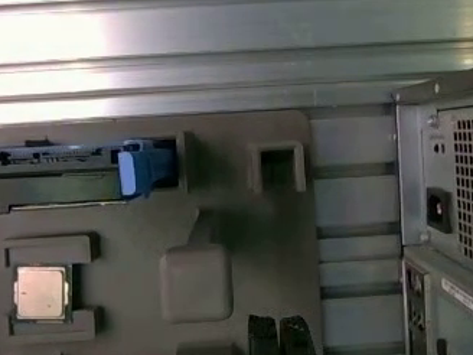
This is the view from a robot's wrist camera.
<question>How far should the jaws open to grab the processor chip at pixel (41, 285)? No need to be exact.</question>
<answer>About 3cm across.</answer>
